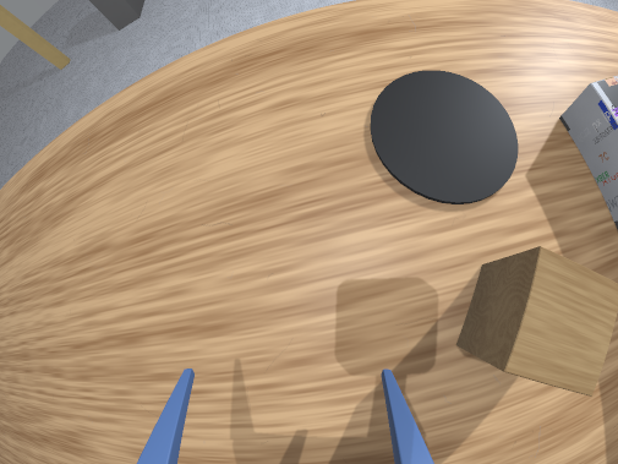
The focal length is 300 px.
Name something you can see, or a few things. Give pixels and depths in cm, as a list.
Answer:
- coaster [444,136]: 16.3 cm
- block [542,318]: 8.1 cm

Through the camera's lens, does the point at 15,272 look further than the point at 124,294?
Yes

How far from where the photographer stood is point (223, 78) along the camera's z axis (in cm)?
21.0

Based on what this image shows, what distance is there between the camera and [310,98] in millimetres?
190

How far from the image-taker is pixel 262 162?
0.611ft

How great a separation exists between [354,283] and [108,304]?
18.1cm

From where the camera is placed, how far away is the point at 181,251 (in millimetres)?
185

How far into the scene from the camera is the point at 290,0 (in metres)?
1.168

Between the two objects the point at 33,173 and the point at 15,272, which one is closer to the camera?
the point at 15,272

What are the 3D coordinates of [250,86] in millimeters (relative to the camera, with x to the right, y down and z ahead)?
(-43, -107, 202)

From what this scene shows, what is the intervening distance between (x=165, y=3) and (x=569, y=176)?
7.206 feet

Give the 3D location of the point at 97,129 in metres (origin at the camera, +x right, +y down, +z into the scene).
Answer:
(-0.204, -0.104, 0.234)

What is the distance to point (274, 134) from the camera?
0.620 feet

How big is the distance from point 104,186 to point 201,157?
3.91 inches

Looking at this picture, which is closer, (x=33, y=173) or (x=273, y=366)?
(x=273, y=366)

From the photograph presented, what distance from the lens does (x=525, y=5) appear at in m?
0.178

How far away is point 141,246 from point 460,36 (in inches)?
11.21

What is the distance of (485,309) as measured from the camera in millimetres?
121
